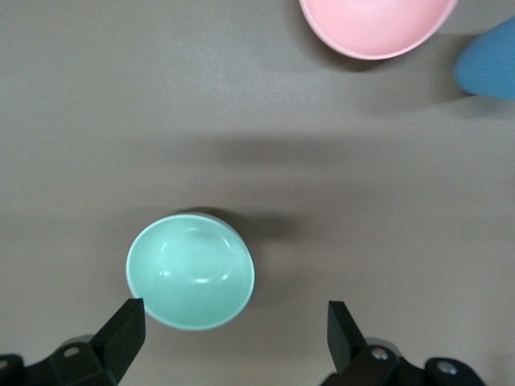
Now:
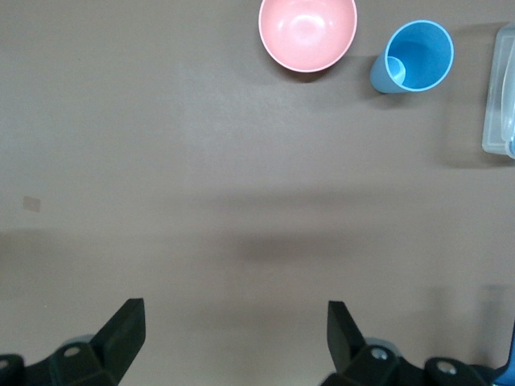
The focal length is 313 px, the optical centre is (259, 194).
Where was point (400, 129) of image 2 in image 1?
[485, 148]
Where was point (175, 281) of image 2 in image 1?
[155, 334]
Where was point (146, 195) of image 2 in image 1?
[114, 223]
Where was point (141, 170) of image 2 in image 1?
[105, 189]
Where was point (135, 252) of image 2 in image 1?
[100, 297]
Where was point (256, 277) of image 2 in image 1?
[264, 334]
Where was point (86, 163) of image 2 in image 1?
[23, 176]
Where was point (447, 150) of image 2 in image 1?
out of view
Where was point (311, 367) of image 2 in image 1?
out of view
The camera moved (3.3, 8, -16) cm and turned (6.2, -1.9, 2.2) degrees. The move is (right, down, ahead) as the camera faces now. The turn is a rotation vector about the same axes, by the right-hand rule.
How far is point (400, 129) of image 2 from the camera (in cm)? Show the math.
In image 1: (485, 148)
Lens distortion: small
Without the rotation = (485, 148) rotated by (-6.2, 1.9, -2.2) degrees = (497, 173)
Disparity in x = 497 − 400 = 97 px
Pixels from centre = 497 − 259 = 238 px
Depth = (focal length × move right − pixels from centre × move ahead) / disparity = (313 × 3.3 − 238 × (-16)) / 97 = (1032.9 − (-3808)) / 97 = 4840.9 / 97 = 49.9 cm
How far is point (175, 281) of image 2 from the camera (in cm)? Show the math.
In image 1: (155, 334)
Lens distortion: small
Without the rotation = (155, 334) rotated by (-6.2, 1.9, -2.2) degrees = (167, 379)
Disparity in y = 379 − 281 = 98 px
Pixels from centre = 379 − 194 = 185 px
Depth = (focal length × move down − pixels from centre × move ahead) / disparity = (313 × 8 − 185 × (-16)) / 98 = (2504 − (-2960)) / 98 = 5464 / 98 = 55.8 cm
